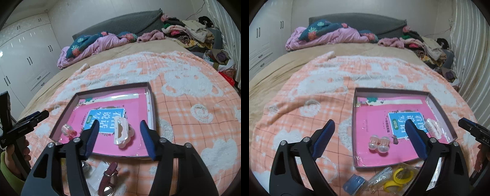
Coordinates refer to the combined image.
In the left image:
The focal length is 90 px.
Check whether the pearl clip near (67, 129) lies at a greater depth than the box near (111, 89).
no

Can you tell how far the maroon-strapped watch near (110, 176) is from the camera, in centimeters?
11.4cm

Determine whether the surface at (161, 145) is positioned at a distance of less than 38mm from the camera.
no

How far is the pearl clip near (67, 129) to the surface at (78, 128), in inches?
1.6in

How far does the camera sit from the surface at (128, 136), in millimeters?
183mm

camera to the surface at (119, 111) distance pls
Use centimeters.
27.1cm

